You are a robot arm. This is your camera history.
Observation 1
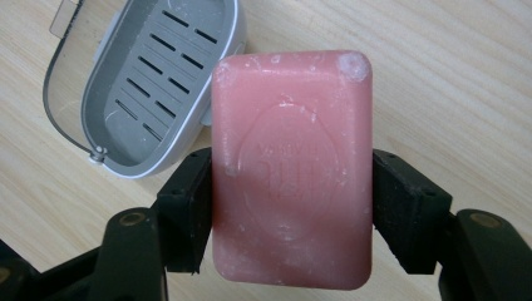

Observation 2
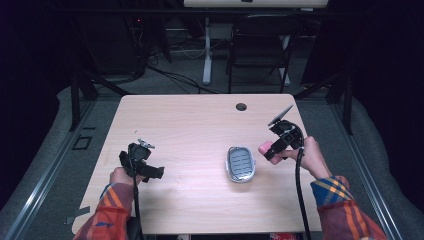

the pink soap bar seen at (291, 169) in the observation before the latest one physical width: 4.9 cm
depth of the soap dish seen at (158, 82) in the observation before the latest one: 16.9 cm
